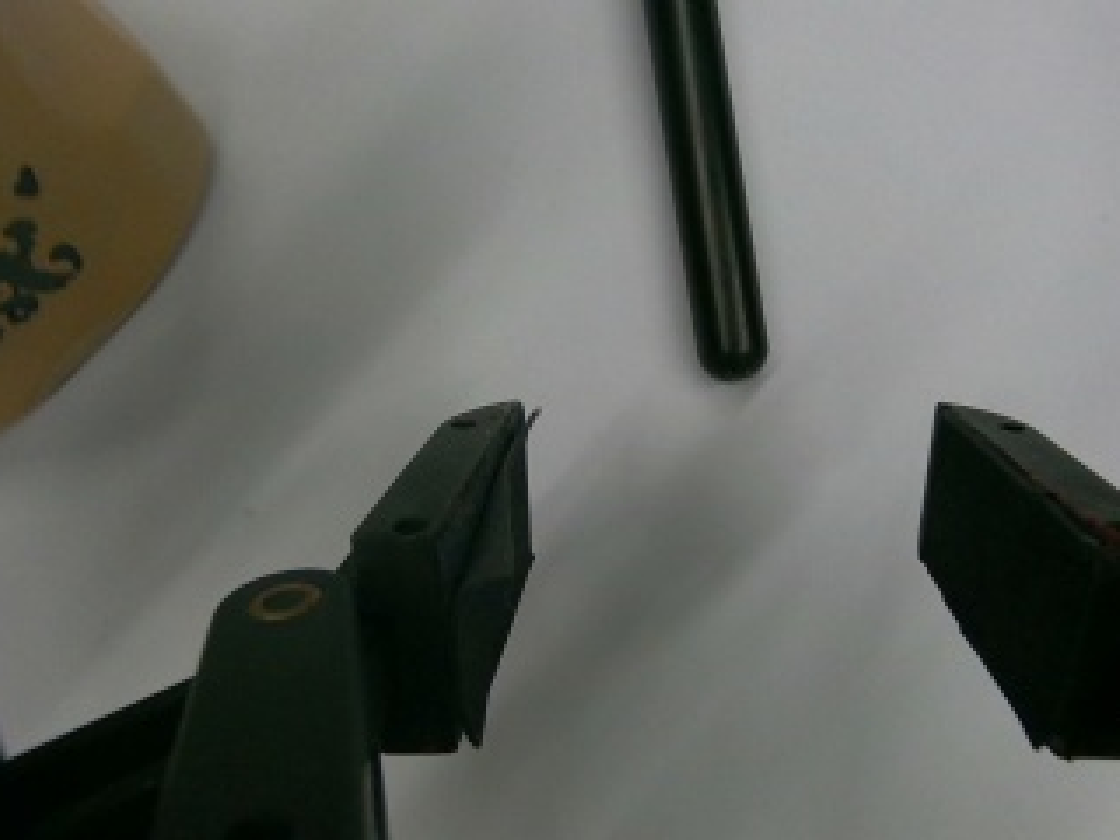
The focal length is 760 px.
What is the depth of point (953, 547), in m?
0.091
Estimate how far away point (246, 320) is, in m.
0.123
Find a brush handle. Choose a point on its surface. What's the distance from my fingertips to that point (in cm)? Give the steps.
Where the fingertips would meet: at (720, 471), depth ≈ 11.4 cm
Brush handle: at (708, 194), depth ≈ 11.9 cm
Ahead = object depth - fingertip depth = 11.9 - 11.4 = 0.5 cm
Right of the fingertips ≈ -0.1 cm
Down from the fingertips ≈ -4.3 cm
Straight-line distance = sqrt(ahead^2 + right^2 + down^2) = sqrt(0.5^2 + (-0.1)^2 + (-4.3)^2) = 4.3 cm
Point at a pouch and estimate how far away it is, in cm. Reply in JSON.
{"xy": [19, 225], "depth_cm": 8.5}
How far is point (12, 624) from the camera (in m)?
0.120
